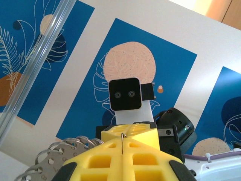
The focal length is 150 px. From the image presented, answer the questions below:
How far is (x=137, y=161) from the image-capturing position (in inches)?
2.84

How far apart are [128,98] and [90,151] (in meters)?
0.121

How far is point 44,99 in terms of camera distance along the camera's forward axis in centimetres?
68.1

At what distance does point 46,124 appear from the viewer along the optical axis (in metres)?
0.671

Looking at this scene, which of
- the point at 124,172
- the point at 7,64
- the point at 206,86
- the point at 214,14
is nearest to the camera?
the point at 124,172

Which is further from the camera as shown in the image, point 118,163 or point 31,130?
point 31,130

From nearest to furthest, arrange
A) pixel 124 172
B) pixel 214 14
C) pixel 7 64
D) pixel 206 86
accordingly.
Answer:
pixel 124 172 < pixel 7 64 < pixel 206 86 < pixel 214 14

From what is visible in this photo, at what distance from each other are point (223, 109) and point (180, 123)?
21.22 inches

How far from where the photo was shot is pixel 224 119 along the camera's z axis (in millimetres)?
643

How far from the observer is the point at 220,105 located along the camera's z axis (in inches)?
25.53

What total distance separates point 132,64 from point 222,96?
0.423 meters

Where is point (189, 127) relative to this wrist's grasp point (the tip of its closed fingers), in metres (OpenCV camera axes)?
(0.112, 0.026, 0.151)

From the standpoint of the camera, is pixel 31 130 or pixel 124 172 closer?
pixel 124 172

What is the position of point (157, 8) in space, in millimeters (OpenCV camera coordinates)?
(177, -387, 697)

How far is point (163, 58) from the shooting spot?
676 mm

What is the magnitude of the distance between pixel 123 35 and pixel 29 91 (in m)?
0.512

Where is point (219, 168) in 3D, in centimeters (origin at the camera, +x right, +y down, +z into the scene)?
(18.1, 14.3, 26.9)

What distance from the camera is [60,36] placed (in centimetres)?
70.2

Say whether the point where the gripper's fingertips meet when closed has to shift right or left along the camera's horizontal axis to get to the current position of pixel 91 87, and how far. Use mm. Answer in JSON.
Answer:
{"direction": "left", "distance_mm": 132}

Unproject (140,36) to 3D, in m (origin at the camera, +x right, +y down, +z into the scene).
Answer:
(0.094, -0.251, 0.688)

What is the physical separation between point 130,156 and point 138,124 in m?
0.090

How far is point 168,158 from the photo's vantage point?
66 millimetres

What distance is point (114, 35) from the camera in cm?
69.3

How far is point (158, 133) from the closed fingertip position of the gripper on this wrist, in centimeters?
10.1

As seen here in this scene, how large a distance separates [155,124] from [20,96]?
0.716 meters

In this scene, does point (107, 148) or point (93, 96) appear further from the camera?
point (93, 96)

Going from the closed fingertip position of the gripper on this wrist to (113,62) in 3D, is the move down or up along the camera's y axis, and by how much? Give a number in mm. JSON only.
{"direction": "up", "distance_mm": 165}
